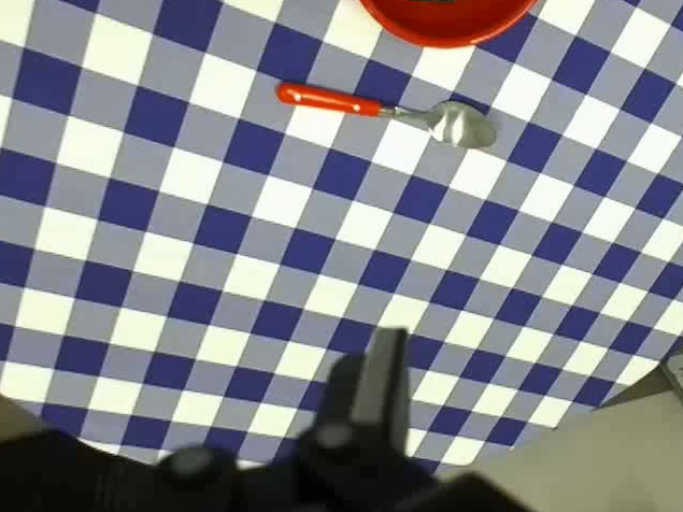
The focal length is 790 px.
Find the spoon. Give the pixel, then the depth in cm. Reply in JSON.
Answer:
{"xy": [365, 105], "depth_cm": 67.5}

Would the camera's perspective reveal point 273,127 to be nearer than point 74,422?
Yes

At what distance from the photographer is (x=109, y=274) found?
74.9 cm

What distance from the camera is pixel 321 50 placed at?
0.653 metres

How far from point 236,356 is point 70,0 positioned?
364mm

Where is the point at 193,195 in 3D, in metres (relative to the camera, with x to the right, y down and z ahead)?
(-0.125, -0.052, 0.714)

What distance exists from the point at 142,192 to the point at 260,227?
0.104 metres

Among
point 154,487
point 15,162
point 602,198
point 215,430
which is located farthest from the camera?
point 215,430

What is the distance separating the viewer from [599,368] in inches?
35.72

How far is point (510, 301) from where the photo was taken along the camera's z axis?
830 mm

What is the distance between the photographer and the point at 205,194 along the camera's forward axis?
715 millimetres

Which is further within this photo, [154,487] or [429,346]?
[429,346]

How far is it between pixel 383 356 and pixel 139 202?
1.966 ft

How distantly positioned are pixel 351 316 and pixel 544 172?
243 mm

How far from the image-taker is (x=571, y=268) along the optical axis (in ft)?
2.679

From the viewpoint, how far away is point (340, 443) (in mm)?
115

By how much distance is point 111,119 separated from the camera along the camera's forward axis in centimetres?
66.8

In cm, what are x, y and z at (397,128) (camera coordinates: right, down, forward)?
(5.0, -11.3, 70.0)
